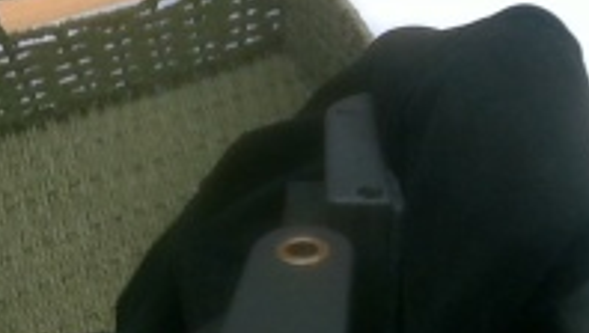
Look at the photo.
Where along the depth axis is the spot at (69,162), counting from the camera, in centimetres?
Around 39.6 cm
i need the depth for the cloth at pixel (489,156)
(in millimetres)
Around 72 mm
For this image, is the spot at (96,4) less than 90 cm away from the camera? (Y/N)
Y
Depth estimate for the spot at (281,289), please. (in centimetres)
Around 6.9 cm
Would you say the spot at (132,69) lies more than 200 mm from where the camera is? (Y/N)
Y
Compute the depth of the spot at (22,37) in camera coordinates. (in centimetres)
Around 36.6 cm
